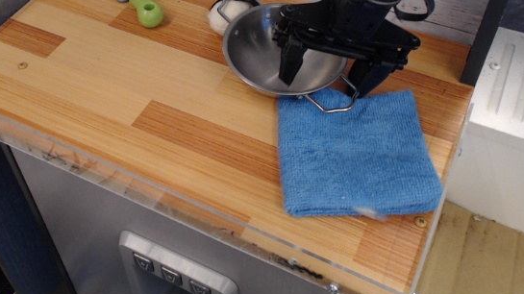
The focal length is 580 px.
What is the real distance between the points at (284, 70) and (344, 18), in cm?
6.7
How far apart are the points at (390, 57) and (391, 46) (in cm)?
0.8
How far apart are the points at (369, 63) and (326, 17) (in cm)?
5.4
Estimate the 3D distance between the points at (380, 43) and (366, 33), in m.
0.016
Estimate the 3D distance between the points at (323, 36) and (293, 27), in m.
0.026
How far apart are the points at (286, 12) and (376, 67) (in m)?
0.079
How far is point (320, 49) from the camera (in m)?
0.429
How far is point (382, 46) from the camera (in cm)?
42.9
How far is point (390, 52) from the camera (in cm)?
42.2
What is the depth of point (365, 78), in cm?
43.7
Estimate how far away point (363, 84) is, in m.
0.440
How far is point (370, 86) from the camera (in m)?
0.442
